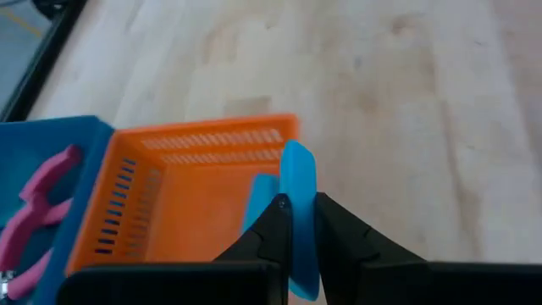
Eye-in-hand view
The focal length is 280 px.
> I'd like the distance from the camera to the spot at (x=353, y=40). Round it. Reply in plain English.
Approximately 0.25 m.
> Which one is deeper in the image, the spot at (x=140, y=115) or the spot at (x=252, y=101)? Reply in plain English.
The spot at (x=140, y=115) is further.
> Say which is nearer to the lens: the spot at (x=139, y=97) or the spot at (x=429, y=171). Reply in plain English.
The spot at (x=429, y=171) is closer.
